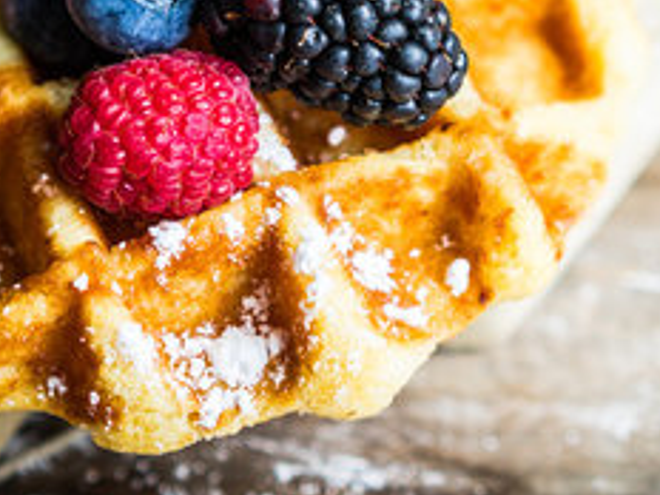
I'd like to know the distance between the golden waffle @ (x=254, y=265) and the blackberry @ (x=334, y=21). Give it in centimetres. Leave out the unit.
2.9
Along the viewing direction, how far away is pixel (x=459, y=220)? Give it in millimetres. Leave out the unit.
240
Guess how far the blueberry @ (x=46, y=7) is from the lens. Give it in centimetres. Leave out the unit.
24.8
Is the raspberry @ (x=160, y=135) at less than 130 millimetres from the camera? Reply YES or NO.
NO.
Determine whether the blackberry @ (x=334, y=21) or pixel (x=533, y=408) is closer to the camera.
blackberry @ (x=334, y=21)
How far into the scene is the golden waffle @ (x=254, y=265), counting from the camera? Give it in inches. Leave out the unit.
9.3
